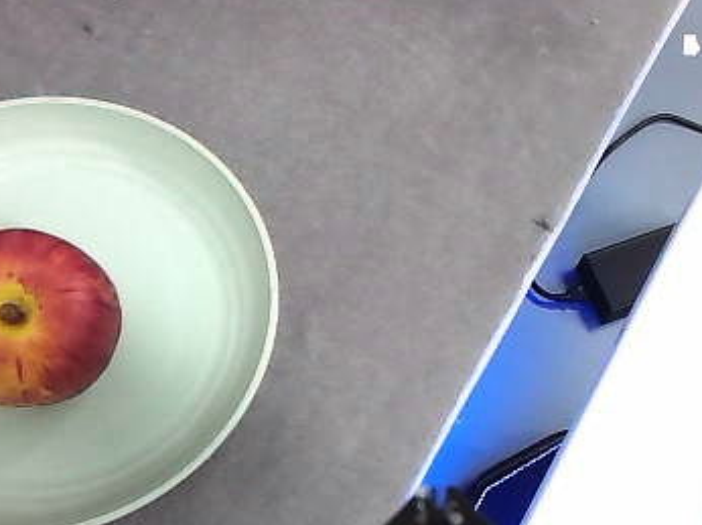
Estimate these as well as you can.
Measured from the camera, point (274, 3) is 50 cm away.
Measured from the camera, point (427, 432) is 41 cm away.
Measured from the camera, point (496, 219) is 45 cm away.
Measured from the camera, point (526, 268) is 44 cm away.
Measured from the camera, point (358, 169) is 46 cm away.
Measured from the camera, point (644, 9) is 50 cm away.
